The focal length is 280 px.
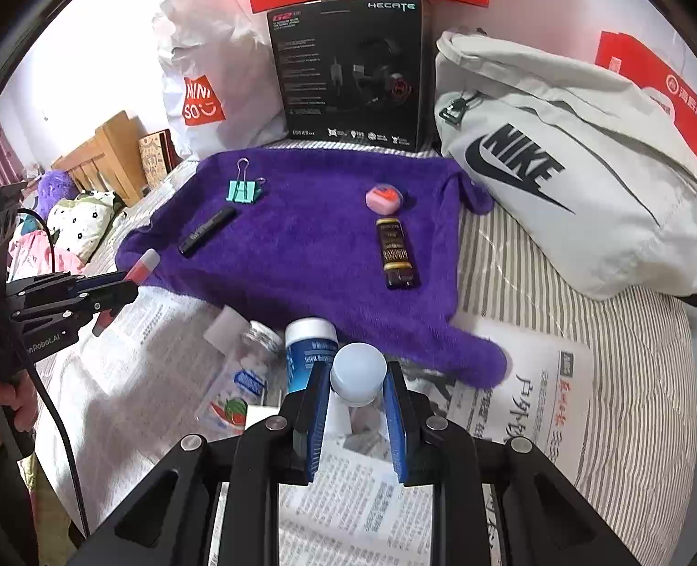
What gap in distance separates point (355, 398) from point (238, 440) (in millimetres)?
53

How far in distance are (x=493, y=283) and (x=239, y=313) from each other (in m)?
0.217

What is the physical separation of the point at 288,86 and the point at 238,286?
0.329 m

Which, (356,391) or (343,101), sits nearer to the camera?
(356,391)

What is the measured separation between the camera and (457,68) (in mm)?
229

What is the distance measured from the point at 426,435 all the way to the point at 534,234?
253 millimetres

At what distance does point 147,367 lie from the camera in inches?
7.89

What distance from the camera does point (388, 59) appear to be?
264 millimetres

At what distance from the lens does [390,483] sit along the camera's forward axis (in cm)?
14.0

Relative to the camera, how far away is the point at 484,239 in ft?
0.841

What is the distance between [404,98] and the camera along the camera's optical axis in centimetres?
30.4

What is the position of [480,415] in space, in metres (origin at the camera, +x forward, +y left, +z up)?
(0.159, -0.089, -0.089)

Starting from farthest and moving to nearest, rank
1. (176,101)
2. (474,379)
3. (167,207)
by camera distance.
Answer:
(176,101) → (167,207) → (474,379)

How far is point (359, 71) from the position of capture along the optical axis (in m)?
0.290

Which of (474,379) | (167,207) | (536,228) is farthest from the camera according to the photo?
(167,207)

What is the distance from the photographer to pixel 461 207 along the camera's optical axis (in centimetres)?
28.5

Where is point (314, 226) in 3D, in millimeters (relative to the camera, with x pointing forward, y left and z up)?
(275, 34, 57)

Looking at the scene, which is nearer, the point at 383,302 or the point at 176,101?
the point at 383,302

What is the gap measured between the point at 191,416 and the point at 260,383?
7.3cm

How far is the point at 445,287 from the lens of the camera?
18.2 cm

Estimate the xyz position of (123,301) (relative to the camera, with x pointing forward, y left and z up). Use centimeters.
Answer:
(16.2, 17.0, -1.1)

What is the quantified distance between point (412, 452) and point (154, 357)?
24.2cm

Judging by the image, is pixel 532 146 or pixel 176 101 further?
pixel 176 101
